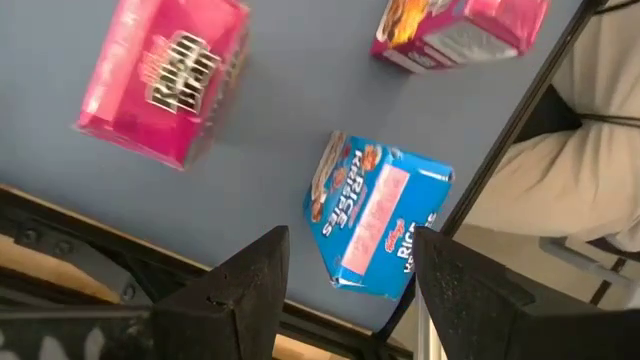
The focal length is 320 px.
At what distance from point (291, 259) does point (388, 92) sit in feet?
0.55

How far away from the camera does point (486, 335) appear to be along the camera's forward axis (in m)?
0.07

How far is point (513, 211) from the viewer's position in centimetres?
66.1

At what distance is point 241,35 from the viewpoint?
0.13 m

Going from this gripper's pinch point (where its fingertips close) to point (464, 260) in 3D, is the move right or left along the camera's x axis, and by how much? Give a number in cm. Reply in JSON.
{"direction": "right", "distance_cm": 2.4}

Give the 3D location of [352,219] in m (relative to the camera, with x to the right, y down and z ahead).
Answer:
(0.015, 0.019, 0.166)

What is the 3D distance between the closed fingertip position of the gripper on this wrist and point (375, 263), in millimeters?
61

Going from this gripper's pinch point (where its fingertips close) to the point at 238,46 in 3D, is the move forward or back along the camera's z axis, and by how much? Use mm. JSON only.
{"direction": "forward", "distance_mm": 28}

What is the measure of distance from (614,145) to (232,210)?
2.299ft

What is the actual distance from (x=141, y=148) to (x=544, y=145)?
777mm

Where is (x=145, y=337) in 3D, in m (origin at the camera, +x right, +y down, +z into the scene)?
(-0.020, 0.017, 0.036)

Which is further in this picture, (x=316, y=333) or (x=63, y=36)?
(x=316, y=333)

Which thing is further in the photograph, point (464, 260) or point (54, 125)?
point (54, 125)

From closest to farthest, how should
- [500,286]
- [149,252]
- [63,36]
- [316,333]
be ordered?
[500,286], [63,36], [149,252], [316,333]

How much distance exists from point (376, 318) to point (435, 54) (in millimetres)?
247

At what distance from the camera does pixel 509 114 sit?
1.014 feet

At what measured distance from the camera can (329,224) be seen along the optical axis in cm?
19.8

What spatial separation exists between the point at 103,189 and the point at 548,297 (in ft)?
0.88

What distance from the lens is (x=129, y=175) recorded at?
23.7cm

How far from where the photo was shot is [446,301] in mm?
82

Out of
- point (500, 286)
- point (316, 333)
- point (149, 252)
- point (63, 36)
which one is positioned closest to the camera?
point (500, 286)

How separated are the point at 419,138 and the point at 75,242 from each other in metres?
0.28

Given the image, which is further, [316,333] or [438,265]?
[316,333]

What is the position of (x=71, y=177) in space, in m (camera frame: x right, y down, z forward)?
(-0.179, -0.004, 0.228)

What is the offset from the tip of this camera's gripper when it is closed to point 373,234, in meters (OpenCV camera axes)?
(0.015, 0.006, 0.050)

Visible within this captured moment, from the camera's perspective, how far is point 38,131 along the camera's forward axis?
217 millimetres

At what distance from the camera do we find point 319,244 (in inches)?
7.98
